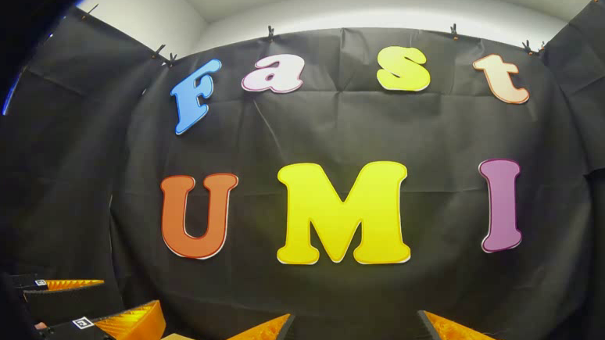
### Depth of the surface at x=272, y=202 from the viewer, in centimeters? A rough figure will do. Answer in a sentence.
The surface at x=272, y=202 appears at a camera distance of 70 centimeters.

### For this image, is the surface at x=377, y=331 less than 100 centimeters away from the camera? (Y/N)
Y

### I wonder if the surface at x=499, y=220 is further away from the camera than the surface at x=227, y=236. (Y/N)
N

### Let me know the depth of the surface at x=267, y=257. Answer in centimeters. A rough figure will do. Answer in a sentence.
The camera is separated from the surface at x=267, y=257 by 65 centimeters.

### Out of the surface at x=370, y=69 and the surface at x=555, y=234, which one is the farther away? Answer in a sentence.
In this photo, of the surface at x=370, y=69 and the surface at x=555, y=234, the more distant one is the surface at x=370, y=69.

### Kindly provide the distance between the surface at x=499, y=220 and the surface at x=555, y=234. Answer in centimeters. A rough figure will do. Answer in a sentence.
In the real scene, the surface at x=499, y=220 and the surface at x=555, y=234 are separated by 24 centimeters, point to point.

### I want to know how far the surface at x=227, y=236 is from the surface at x=267, y=257. Answer in centimeters. A rough figure will do. Answer in a sentence.
The actual distance between the surface at x=227, y=236 and the surface at x=267, y=257 is close to 15 centimeters.

